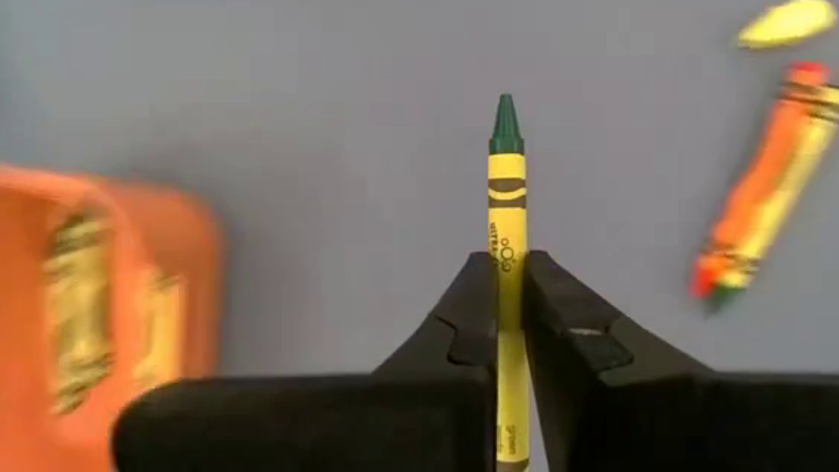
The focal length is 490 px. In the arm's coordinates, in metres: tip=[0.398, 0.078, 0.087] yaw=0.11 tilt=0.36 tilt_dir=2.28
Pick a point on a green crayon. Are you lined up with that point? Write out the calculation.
Green crayon: pixel (505, 236)
Where the gripper would land: (535, 234)
Gap right in the image ≈ -0.001 m
Gap up in the image ≈ 0.011 m
Image right, in the arm's axes = (cos(yaw), sin(yaw)) = (cos(0.11), sin(0.11)) = (0.994, 0.110)
Image up, in the arm's axes = (-sin(yaw), cos(yaw)) = (-0.110, 0.994)
Move = gap right × image right + gap up × image up = -0.001 × (0.994, 0.110) + 0.011 × (-0.110, 0.994) = (-0.002, 0.011) m
Target = tip + move = (0.398, 0.078) + (-0.002, 0.011) = (0.396, 0.089) m
Distance to move = √((-0.002)² + 0.011²) = 0.011 m
Lined up (within 0.02 m)? 0.011 < 0.02, so yes
